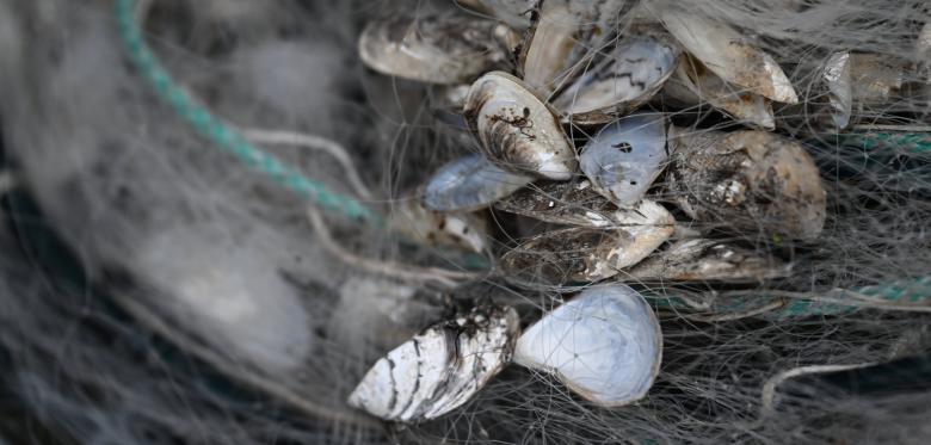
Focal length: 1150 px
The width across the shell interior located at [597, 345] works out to 17 mm.
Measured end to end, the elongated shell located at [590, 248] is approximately 25 mm.
